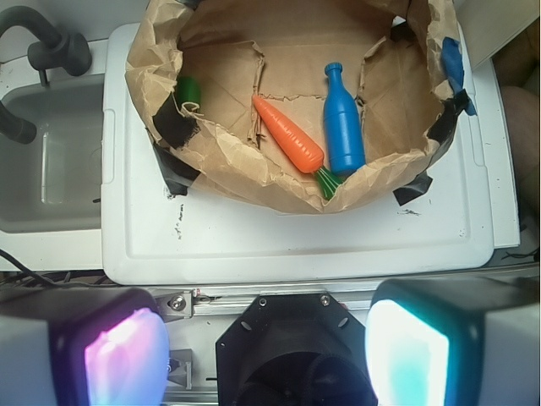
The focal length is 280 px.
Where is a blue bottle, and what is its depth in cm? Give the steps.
Position in the image: (341, 114)
Edges: (323, 121), (359, 117)
Apparent span = √((359 - 323)² + (121 - 117)²) = 36 px
True span ≈ 3.3 cm
Depth = focal length × true span / apparent span = 280 × 3.3 / 36 = 25.7 cm
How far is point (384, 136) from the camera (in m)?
0.282
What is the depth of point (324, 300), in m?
0.258
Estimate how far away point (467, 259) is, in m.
0.278
